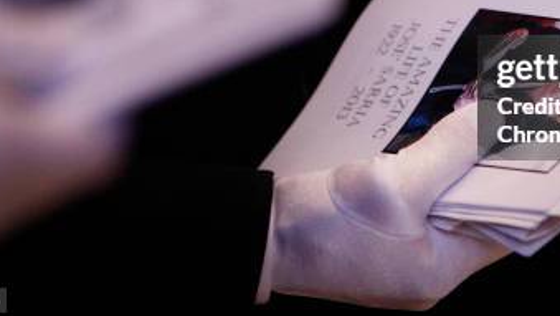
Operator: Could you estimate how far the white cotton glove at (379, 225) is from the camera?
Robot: 87.3 cm.
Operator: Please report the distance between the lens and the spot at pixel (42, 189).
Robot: 79.0 cm.
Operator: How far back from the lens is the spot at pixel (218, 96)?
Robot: 92.8 cm.
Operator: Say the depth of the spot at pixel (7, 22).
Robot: 77.6 cm.
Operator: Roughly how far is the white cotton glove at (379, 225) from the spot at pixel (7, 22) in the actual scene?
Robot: 21.3 cm.
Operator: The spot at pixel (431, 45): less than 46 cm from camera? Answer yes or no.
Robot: No.
